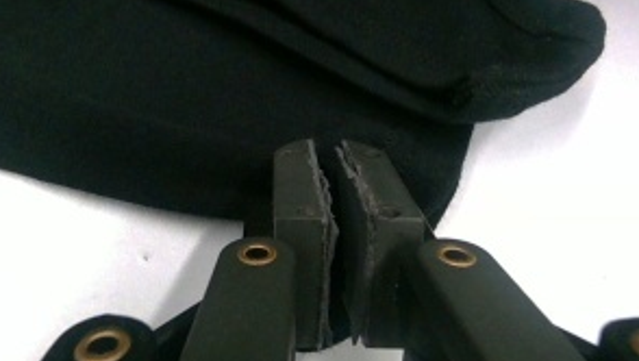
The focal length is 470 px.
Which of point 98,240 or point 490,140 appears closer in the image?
point 98,240

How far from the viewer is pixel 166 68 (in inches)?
4.66

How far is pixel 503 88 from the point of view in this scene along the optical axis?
0.10 m

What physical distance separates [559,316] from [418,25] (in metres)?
0.08

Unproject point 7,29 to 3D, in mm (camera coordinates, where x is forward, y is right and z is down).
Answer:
(127, -90, -44)

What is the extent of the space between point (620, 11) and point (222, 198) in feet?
0.48

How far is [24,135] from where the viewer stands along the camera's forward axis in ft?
0.39

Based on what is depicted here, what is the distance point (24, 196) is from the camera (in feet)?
0.38

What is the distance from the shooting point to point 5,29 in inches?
5.00

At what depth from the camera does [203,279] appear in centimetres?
11.1

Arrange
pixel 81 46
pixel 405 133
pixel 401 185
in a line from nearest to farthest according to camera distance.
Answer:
1. pixel 401 185
2. pixel 405 133
3. pixel 81 46

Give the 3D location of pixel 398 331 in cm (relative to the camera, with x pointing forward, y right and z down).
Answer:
(8.1, 1.3, 2.5)

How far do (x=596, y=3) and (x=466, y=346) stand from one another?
0.486 feet

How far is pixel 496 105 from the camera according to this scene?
9.3 cm

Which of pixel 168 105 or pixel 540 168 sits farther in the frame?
pixel 540 168

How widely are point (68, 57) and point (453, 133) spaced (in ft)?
0.34

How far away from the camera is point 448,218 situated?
0.12 m

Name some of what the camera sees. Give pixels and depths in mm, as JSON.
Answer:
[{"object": "black cloth", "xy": [151, 53], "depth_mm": 127}]
